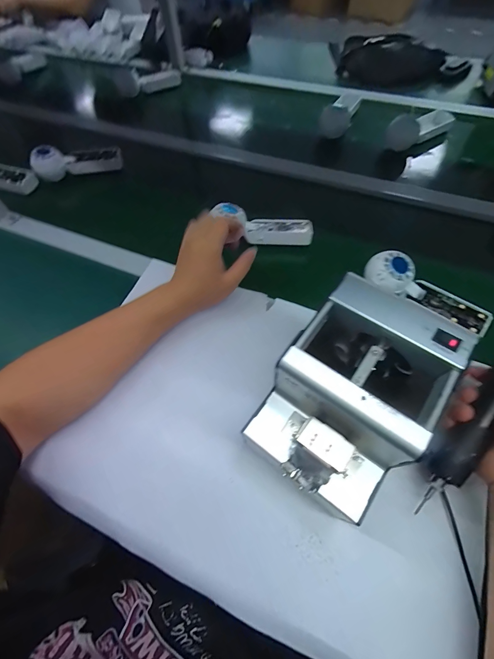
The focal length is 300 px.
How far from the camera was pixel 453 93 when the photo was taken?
83.3 cm

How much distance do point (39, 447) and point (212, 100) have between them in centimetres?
111.4

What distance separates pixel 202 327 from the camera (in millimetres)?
430

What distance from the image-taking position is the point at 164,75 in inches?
34.56

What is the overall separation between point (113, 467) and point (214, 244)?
0.993 ft

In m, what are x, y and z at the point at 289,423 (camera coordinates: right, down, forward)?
(0.042, 0.091, 0.292)

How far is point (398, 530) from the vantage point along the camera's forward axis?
305 mm

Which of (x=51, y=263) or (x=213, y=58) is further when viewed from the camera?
(x=213, y=58)

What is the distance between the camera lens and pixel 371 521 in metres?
0.31

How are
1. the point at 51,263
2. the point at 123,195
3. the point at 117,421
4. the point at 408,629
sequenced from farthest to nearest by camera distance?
1. the point at 123,195
2. the point at 51,263
3. the point at 117,421
4. the point at 408,629

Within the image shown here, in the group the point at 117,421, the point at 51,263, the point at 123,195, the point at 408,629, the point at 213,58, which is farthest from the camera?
the point at 213,58

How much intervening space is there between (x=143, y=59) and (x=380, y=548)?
1405 mm

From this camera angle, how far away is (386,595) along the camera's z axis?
287mm

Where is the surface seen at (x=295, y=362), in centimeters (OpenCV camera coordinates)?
(4.1, 2.8, 25.2)

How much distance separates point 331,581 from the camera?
296mm

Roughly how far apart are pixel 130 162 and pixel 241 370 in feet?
1.82

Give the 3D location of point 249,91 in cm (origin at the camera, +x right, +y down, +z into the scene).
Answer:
(0.8, -78.6, 100.2)

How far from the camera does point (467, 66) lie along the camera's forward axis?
2.668 ft

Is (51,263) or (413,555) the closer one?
(413,555)

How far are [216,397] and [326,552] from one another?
20.9 centimetres

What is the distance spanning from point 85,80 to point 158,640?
156.1 cm

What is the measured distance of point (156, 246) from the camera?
3.059 ft
